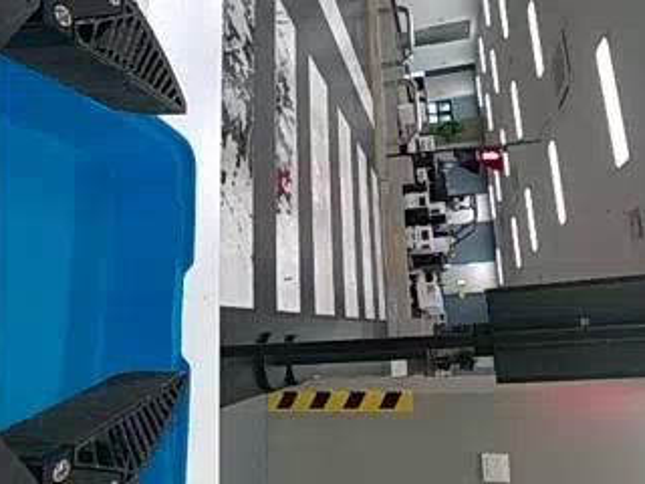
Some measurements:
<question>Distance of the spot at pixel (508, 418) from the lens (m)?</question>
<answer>2.005</answer>
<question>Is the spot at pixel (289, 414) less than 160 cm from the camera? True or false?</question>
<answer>false</answer>
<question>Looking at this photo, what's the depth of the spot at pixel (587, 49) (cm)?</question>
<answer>413.7</answer>
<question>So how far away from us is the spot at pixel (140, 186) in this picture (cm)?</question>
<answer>40.4</answer>
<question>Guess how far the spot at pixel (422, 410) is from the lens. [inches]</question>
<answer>84.0</answer>
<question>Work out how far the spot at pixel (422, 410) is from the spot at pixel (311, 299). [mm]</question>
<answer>1298</answer>
